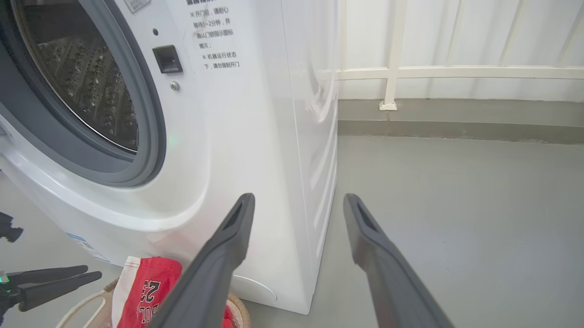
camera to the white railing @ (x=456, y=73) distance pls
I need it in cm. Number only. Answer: 76.2
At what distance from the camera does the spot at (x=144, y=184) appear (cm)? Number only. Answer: 30.7
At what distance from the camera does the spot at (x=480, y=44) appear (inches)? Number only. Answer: 28.5
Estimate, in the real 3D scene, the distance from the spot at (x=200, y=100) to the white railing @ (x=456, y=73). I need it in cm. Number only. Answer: 91.2
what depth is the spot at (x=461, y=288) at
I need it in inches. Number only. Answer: 15.9
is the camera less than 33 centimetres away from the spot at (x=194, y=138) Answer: Yes
